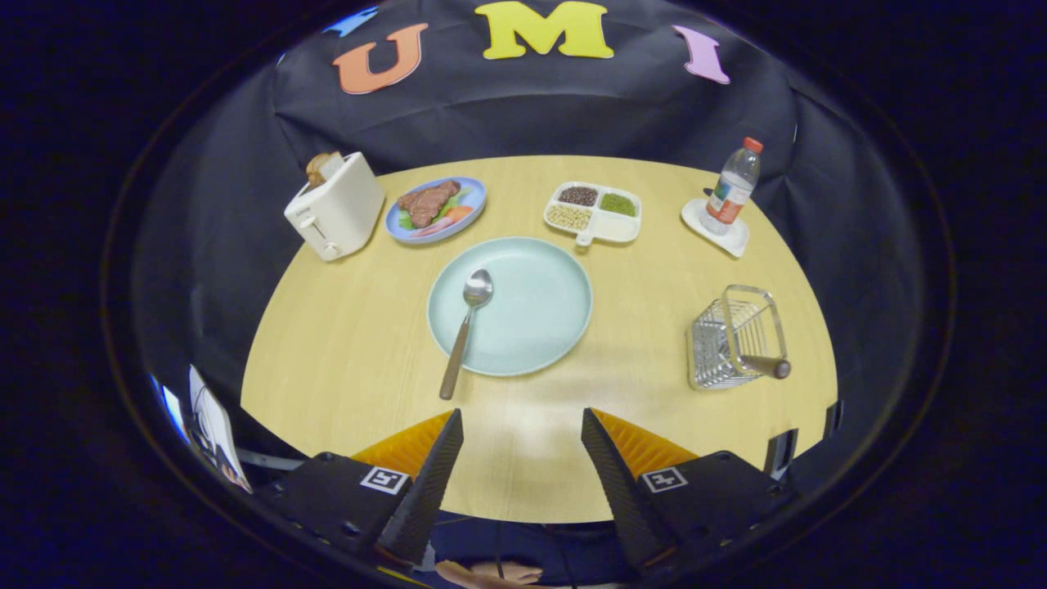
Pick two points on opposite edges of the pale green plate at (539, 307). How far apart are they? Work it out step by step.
Real span: about 20.2 cm
Edge pixels: (429, 321), (592, 291)
Apparent span = sqrt((592 - 429)^2 + (321 - 291)^2) = 166 px
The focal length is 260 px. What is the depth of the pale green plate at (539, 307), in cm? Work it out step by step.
Depth = focal length * real span / apparent span = 260 * 20.2 / 166 = 31.6 cm
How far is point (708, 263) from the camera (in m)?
0.347
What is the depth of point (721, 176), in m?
0.292
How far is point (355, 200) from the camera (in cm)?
35.2
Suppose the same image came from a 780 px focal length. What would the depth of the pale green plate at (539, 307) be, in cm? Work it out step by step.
Depth = focal length * real span / apparent span = 780 * 20.2 / 166 = 94.9 cm
